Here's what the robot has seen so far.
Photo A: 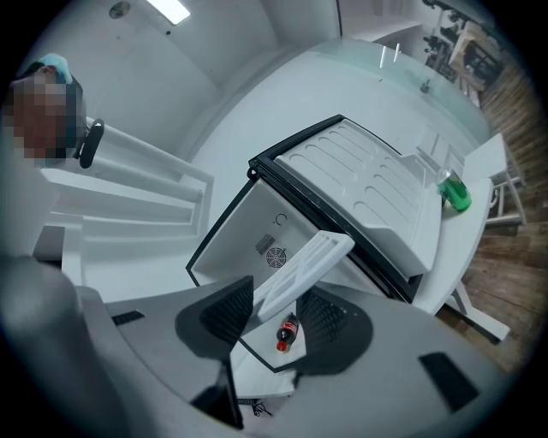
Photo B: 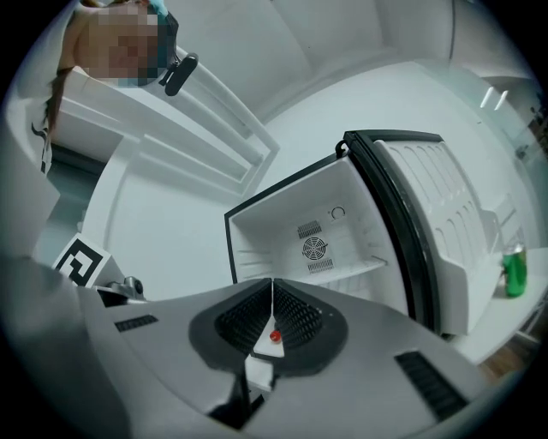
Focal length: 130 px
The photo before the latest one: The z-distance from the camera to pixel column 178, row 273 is twenty-seven inches.
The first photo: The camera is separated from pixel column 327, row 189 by ten inches.
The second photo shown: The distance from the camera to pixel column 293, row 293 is three inches.
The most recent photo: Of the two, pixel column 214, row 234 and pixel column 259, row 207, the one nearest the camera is pixel column 259, row 207.
